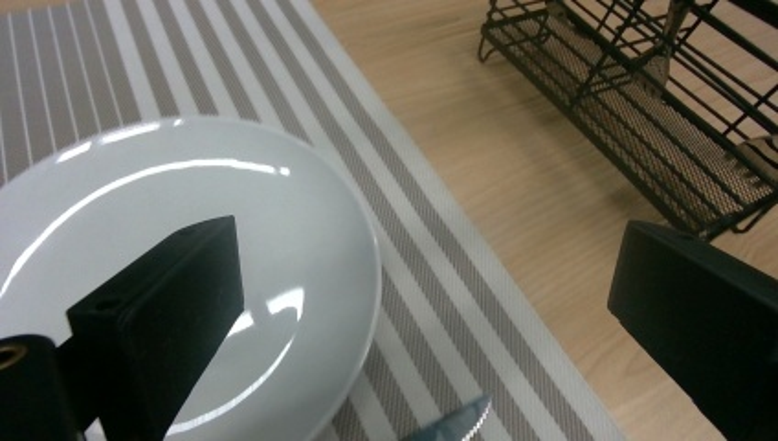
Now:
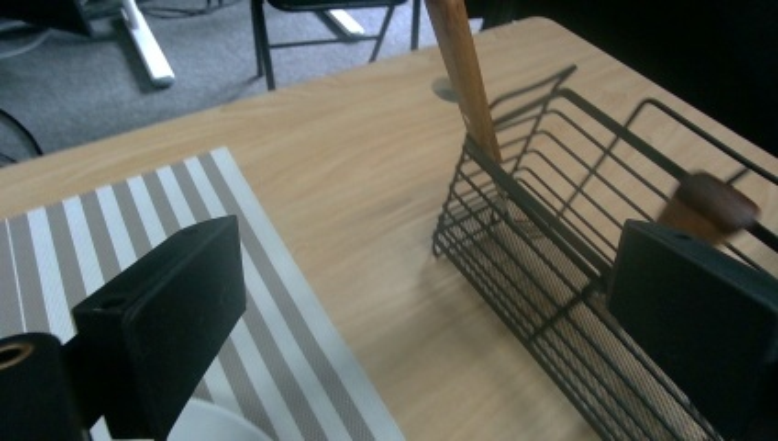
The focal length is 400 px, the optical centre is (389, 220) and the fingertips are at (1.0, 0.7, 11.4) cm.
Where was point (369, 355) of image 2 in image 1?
[414, 125]
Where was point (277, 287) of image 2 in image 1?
[331, 69]
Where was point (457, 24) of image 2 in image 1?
out of view
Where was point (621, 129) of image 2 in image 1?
out of view
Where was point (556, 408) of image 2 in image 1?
[591, 181]
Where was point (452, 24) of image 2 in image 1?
out of view
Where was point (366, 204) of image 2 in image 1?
[415, 18]
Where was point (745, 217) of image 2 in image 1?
out of view
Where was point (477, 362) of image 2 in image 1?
[516, 142]
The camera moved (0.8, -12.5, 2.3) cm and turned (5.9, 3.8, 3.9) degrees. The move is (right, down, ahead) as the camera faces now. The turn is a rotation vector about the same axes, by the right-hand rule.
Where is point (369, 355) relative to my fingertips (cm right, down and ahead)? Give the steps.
Match in image 1: (414, 125)
Lens distortion: small
Without the rotation = (414, 125) rotated by (-5.9, -3.8, -3.9) degrees = (382, 167)
Disparity in y = 167 − 355 = -188 px
Pixels from centre = 167 − 220 = -53 px
Depth = (focal length × move down − pixels from centre × move ahead) ÷ disparity = (400 × (-12.5) − (-53) × 2.3) ÷ (-188) = (-5000 − (-121.9)) ÷ (-188) = -4878.1 ÷ (-188) = 25.9 cm
Right of the camera = (x − centre x) × depth ÷ focal length = (369 − 389) × 25.9 ÷ 400 = -1.3 cm
Down from the camera = (y − centre y) × depth ÷ focal length = (355 − 220) × 25.9 ÷ 400 = 8.7 cm
Offset = (right, down, depth) − fingertips = (-1.3, 8.7, 25.9) − (1.0, 0.7, 11.4) = (-2.3, 8.0, 14.5) cm
Between the fingers? no
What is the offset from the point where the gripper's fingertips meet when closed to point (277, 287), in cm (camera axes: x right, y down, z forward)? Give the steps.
Match in image 1: (331, 69)
Lens distortion: small
Without the rotation = (331, 69) rotated by (-5.9, -3.8, -3.9) degrees = (297, 118)
Disparity in y = 118 − 287 = -169 px
Pixels from centre = 118 − 220 = -102 px
Depth = (focal length × move down − pixels from centre × move ahead) ÷ disparity = (400 × (-12.5) − (-102) × 2.3) ÷ (-169) = (-5000 − (-234.6)) ÷ (-169) = -4765.4 ÷ (-169) = 28.2 cm
Right of the camera = (x − centre x) × depth ÷ focal length = (277 − 389) × 28.2 ÷ 400 = -7.9 cm
Down from the camera = (y − centre y) × depth ÷ focal length = (287 − 220) × 28.2 ÷ 400 = 4.7 cm
Offset = (right, down, depth) − fingertips = (-7.9, 4.7, 28.2) − (1.0, 0.7, 11.4) = (-8.9, 4.0, 16.8) cm
Between the fingers? no
